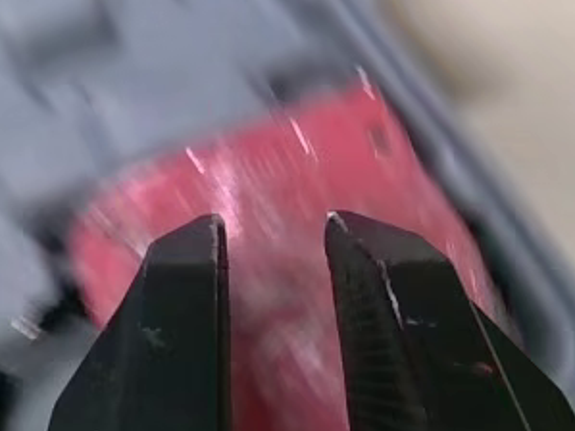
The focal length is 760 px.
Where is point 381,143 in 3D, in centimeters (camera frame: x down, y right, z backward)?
(-1.2, 1.5, -12.2)

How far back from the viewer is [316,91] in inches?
5.49

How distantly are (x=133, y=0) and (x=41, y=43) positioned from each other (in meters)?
0.021

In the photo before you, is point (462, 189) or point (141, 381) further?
point (462, 189)

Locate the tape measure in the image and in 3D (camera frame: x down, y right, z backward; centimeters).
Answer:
[352,168], at (-0.7, 1.0, -11.9)

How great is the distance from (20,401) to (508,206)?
82 millimetres

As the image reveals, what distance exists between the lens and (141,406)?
6.2 centimetres

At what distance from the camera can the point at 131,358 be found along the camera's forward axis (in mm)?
67

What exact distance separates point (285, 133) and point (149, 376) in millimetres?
64

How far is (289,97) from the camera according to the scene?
140mm

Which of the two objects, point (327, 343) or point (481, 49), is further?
point (481, 49)

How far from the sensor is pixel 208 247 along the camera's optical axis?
0.085 metres

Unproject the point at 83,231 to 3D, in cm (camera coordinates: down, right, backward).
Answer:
(0.2, -3.2, -11.5)

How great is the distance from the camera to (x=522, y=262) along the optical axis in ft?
0.382

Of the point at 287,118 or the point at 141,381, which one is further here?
the point at 287,118

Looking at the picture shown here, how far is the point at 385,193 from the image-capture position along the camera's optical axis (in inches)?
4.63

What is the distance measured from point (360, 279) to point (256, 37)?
0.075m

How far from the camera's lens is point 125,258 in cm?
11.2
